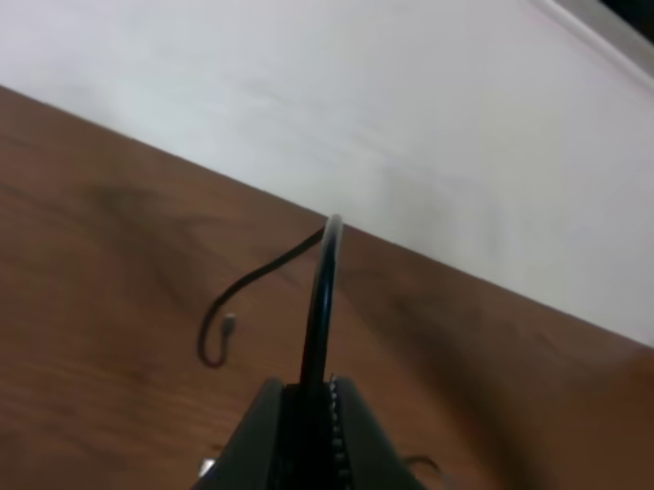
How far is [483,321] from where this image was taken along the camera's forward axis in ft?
2.315

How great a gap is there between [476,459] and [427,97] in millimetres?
441

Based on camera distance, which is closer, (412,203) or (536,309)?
(412,203)

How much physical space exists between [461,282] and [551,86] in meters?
0.339

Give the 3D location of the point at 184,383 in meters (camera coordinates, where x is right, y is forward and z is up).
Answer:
(-0.136, 0.415, -0.132)

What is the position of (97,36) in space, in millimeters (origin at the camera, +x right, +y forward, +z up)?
(-232, 434, 211)

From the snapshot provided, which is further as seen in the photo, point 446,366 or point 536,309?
point 536,309

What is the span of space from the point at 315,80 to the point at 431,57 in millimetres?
122

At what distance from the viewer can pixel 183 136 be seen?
1.738 feet

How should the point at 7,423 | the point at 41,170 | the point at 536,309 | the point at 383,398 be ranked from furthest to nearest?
the point at 536,309 > the point at 383,398 > the point at 41,170 > the point at 7,423

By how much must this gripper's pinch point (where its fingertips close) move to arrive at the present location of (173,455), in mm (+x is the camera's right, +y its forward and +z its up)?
(-129, 283, -150)

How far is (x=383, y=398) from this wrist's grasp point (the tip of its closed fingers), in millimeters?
464

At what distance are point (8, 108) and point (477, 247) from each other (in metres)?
0.643

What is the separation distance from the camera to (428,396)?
566mm

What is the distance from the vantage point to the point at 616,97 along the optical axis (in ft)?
1.627

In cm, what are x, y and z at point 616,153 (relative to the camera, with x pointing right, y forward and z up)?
(35.6, 55.4, 11.3)

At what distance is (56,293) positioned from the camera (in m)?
0.395

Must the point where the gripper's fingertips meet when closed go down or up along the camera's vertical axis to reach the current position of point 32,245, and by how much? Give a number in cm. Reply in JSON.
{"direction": "up", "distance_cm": 3.3}

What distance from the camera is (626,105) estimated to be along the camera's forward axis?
0.504m

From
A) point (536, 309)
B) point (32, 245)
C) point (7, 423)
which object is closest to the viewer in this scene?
point (7, 423)

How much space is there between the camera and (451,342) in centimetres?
64.2

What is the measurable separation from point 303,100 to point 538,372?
56.1 cm

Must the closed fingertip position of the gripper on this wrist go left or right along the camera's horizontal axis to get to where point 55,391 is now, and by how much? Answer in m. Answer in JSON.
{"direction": "left", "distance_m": 0.221}

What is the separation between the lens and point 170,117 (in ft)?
1.669

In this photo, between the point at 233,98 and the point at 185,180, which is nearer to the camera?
the point at 233,98

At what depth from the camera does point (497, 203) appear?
62.3 centimetres

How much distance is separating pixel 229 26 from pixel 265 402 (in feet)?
1.425
